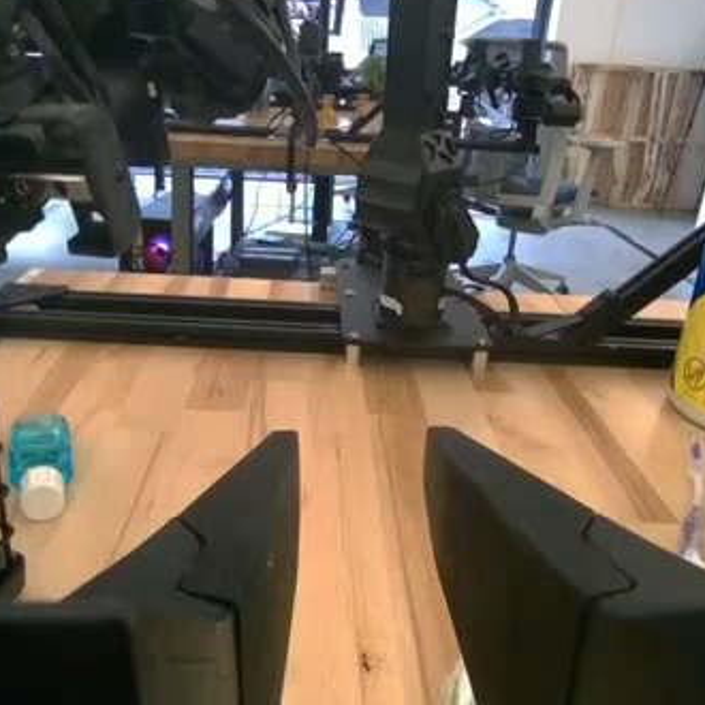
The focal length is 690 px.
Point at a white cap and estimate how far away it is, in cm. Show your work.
Location: (41, 481)
Endpoints: (42, 466), (42, 520)
Size in the image = 520 - 466 = 54 px
Actual size ≈ 2.9 cm
Distance from the camera = focal length * actual size / size in the image = 690 * 2.9 / 54 = 37.1 cm
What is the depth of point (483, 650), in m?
0.082
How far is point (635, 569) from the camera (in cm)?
6.3
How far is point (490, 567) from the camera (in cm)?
8.0
